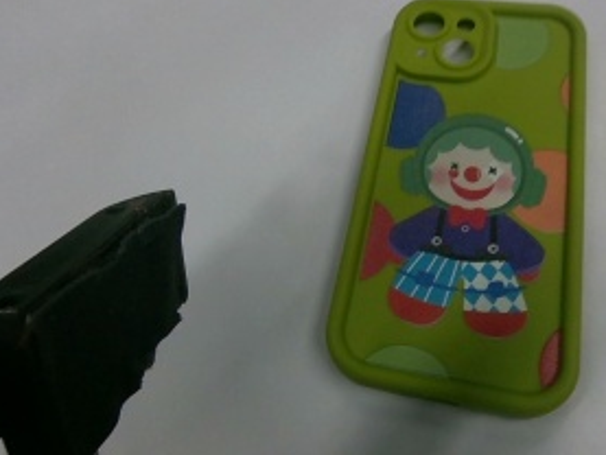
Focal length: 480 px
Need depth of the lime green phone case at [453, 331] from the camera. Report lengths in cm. Approximately 14.3 cm.
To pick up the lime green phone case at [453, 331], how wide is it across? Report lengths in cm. Approximately 7.4 cm.
